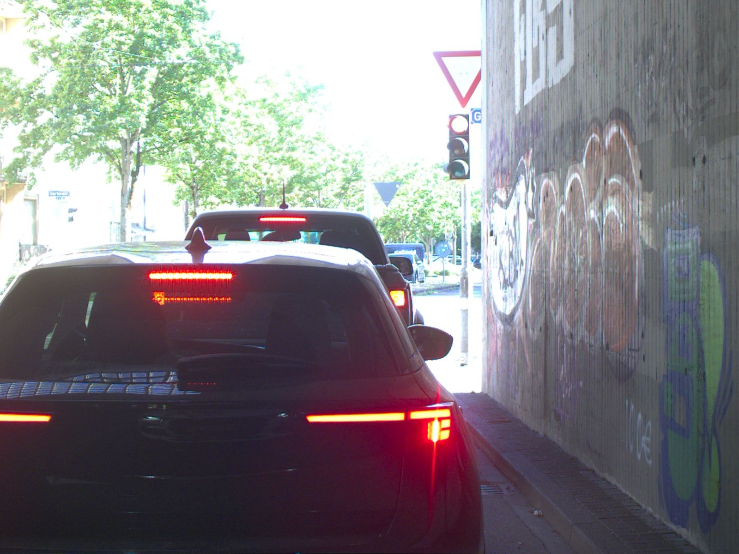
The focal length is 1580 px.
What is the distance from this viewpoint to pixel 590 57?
10620 mm

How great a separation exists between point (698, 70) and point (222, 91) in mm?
48680

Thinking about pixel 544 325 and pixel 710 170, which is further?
pixel 544 325

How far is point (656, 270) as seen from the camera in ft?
28.1

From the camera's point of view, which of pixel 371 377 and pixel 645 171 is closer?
pixel 371 377

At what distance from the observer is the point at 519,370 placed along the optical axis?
1421cm

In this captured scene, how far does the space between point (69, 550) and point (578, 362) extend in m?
7.13

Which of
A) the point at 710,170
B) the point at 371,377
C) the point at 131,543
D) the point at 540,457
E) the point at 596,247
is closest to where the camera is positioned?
the point at 131,543

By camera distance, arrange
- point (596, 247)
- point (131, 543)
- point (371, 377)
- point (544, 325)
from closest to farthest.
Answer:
point (131, 543) < point (371, 377) < point (596, 247) < point (544, 325)

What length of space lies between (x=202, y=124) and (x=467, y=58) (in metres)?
41.7

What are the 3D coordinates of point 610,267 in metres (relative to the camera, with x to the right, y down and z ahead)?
(1.51, -0.06, 9.91)

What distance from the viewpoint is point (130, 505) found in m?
4.29

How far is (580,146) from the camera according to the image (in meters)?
11.0

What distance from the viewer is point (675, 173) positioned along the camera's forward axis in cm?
811

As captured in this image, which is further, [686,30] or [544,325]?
[544,325]

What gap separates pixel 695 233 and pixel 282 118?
59.8m

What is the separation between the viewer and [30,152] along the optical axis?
58327 mm

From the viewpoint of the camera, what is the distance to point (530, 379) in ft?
44.1

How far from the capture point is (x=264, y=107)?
67.1 meters

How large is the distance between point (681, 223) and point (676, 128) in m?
0.51

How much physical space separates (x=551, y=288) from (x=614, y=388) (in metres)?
2.61

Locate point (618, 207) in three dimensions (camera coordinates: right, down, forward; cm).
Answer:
(152, -42, 972)

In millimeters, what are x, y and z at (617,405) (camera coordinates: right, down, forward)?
(1517, 780, 9726)
